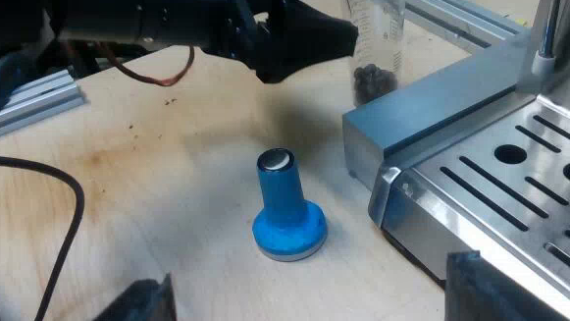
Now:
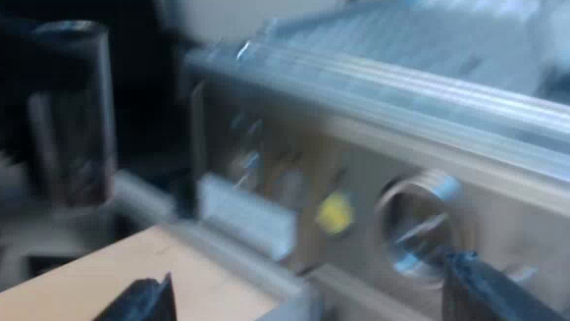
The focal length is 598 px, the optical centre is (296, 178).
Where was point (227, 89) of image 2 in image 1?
out of view
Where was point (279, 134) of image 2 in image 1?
out of view
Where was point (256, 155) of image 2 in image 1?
out of view
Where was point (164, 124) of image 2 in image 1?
out of view
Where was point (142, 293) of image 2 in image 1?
on the gripper
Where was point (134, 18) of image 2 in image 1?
out of view
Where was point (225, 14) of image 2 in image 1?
out of view
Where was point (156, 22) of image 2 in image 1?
out of view
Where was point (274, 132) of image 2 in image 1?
out of view
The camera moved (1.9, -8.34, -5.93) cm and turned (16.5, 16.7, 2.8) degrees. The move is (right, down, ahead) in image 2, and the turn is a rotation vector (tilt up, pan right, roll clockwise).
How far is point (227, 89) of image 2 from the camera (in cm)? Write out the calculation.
Match in image 1: out of view, so can't triangulate
Depth ≈ 30.2 cm
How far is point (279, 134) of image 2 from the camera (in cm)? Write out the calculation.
Match in image 1: out of view, so can't triangulate
Depth ≈ 28.6 cm
